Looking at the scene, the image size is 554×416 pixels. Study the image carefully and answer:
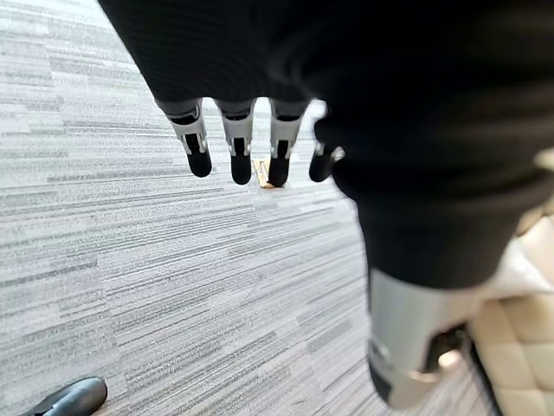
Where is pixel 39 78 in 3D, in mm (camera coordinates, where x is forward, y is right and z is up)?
(678, -613, 365)

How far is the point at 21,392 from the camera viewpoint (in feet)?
1.60

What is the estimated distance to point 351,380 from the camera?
0.90m

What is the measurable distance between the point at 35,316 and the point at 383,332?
2.322 feet

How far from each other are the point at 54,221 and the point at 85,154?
184 millimetres

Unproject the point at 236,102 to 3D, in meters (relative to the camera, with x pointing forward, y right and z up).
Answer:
(0.083, -0.014, 0.037)

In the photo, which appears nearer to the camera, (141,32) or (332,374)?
(141,32)

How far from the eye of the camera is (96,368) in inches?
22.17

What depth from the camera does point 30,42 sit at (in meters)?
0.69

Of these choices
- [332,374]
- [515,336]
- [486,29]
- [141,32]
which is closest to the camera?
[486,29]

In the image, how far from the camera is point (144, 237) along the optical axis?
0.69 meters

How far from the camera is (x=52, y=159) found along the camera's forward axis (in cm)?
63.7

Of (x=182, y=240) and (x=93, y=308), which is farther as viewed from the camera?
(x=182, y=240)

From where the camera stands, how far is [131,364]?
59.3 cm

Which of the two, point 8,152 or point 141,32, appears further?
point 8,152

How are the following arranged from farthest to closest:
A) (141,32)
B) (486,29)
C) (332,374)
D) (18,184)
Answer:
(332,374), (18,184), (141,32), (486,29)

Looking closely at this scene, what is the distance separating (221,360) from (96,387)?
0.864 ft

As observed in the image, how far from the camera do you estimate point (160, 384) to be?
2.001ft

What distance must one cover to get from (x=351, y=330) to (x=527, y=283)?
2.471ft

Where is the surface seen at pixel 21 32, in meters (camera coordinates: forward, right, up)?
(0.684, -0.676, 0.493)

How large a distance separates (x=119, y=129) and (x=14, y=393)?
62.3cm

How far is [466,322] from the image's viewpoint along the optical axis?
67 millimetres

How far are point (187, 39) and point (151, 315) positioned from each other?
27.59 inches
